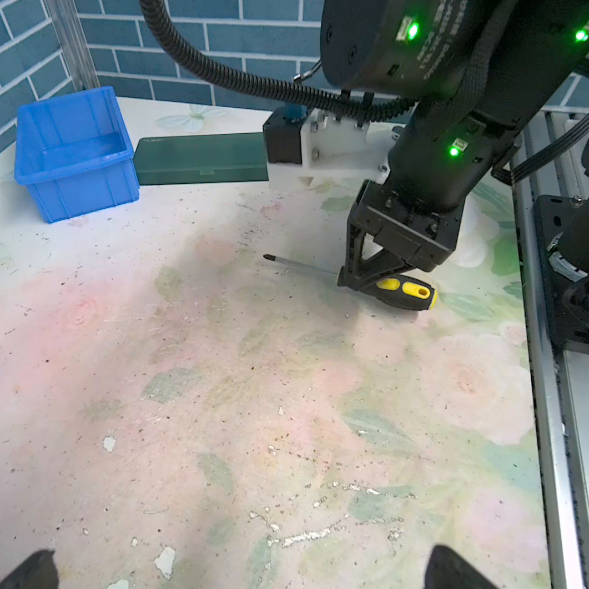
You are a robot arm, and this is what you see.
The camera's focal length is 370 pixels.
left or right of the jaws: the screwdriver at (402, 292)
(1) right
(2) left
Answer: (1) right
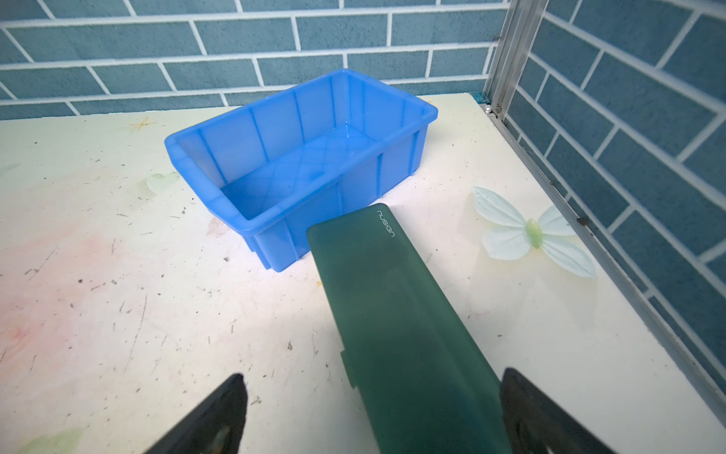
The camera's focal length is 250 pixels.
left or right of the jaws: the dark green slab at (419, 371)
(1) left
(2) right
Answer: (2) right
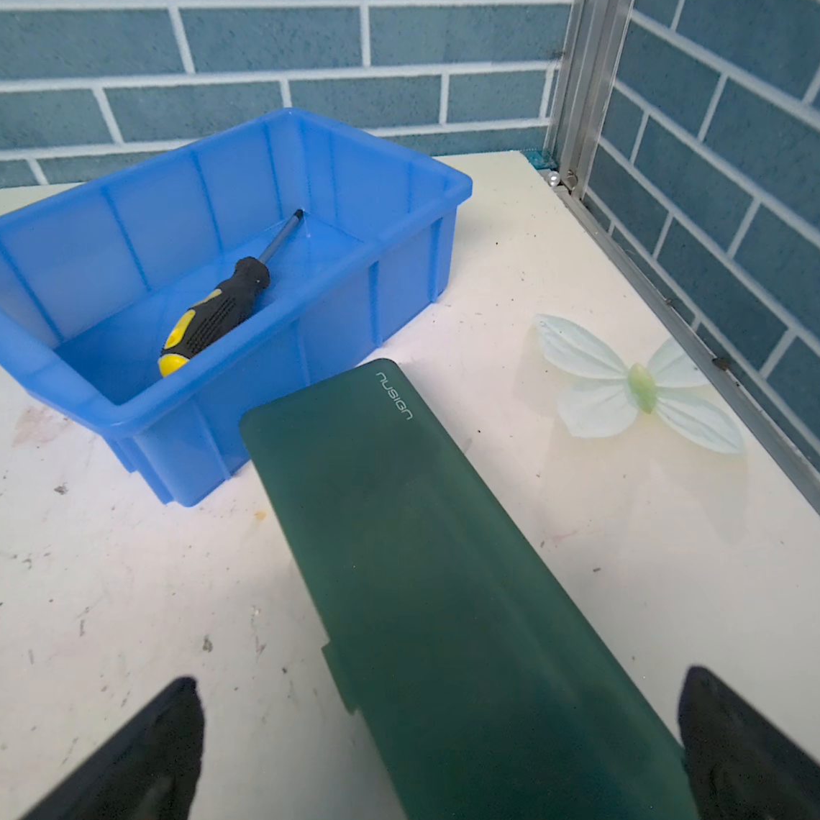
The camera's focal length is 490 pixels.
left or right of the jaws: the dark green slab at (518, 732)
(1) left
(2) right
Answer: (2) right
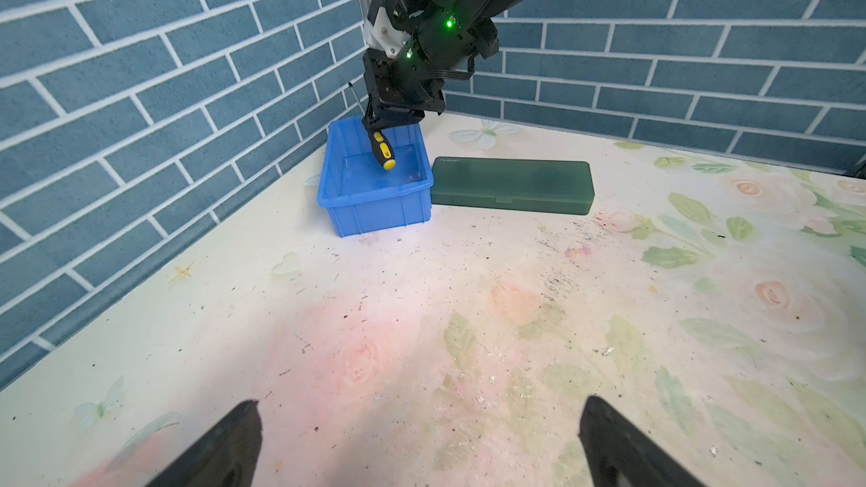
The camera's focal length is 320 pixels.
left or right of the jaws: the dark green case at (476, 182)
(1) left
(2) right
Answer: (2) right
